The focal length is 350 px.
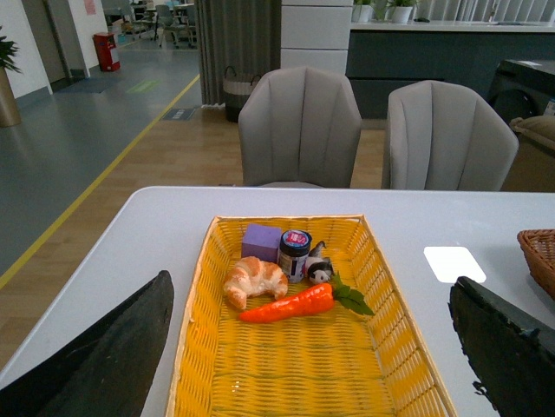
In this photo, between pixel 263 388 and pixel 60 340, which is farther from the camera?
pixel 60 340

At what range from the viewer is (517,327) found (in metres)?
0.076

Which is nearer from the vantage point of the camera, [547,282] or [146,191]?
[547,282]

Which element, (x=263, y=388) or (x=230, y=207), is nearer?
(x=263, y=388)

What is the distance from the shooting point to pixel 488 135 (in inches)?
43.14

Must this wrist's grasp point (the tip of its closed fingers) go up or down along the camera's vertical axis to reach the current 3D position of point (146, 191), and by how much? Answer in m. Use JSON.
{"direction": "up", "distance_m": 0.075}

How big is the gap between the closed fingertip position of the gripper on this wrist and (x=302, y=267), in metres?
0.452

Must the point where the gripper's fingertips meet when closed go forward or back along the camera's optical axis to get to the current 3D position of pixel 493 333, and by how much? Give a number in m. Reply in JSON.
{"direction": "back", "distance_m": 0.020}

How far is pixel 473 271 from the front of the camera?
2.005ft

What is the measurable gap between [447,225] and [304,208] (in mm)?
309

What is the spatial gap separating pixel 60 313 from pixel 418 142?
105.5 centimetres

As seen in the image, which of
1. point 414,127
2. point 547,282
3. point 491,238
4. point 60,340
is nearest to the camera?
point 60,340

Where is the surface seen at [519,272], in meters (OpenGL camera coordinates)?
(0.433, -0.105, -0.610)

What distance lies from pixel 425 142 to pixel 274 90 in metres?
0.534

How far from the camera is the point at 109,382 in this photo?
2.73 inches

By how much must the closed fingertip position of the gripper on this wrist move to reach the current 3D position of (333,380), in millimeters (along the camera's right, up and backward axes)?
(61, -185, -322)

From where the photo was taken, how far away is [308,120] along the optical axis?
1.236 meters

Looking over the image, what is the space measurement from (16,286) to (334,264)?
1.700 metres

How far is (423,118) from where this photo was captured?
110.5 cm

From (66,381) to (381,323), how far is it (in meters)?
0.473

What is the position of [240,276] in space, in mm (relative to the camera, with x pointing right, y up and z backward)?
(-54, -94, -512)

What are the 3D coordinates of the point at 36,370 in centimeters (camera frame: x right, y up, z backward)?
(-4.5, -2.9, -6.4)

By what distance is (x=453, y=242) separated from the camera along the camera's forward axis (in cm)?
68.6

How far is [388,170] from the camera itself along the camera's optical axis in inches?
43.93

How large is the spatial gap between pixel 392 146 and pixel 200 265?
792 millimetres

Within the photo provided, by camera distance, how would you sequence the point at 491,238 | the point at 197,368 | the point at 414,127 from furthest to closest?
the point at 414,127 → the point at 491,238 → the point at 197,368

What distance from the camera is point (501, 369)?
0.080 meters
